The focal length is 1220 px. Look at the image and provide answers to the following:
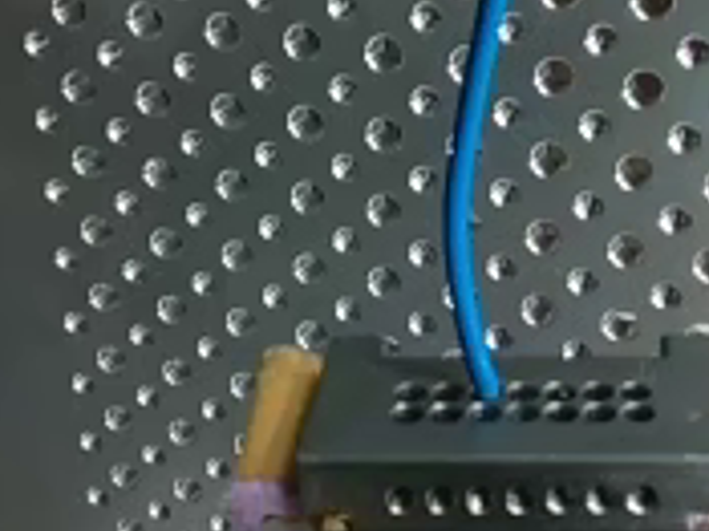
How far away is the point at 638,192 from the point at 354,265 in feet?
0.248

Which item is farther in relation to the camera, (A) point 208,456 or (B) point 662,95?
(A) point 208,456

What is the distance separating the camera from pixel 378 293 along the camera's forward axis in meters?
0.309

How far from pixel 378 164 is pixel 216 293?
6.3cm

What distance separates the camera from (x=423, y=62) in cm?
27.5

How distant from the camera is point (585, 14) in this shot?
0.255 metres

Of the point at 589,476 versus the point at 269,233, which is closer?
the point at 589,476

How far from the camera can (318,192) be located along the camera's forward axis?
30.7 cm

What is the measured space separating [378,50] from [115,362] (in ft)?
0.423

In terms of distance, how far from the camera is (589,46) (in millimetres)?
259

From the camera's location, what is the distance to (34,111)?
0.321 metres

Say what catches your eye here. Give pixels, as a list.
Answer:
- connector [520, 435]

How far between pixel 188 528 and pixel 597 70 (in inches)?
7.54

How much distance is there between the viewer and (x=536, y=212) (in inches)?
11.08

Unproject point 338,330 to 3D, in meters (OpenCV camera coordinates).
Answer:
(-0.004, 0.017, 0.318)

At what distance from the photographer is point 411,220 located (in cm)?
29.5

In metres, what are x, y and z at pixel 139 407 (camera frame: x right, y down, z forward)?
(-0.059, 0.040, 0.355)

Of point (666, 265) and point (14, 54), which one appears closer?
point (666, 265)
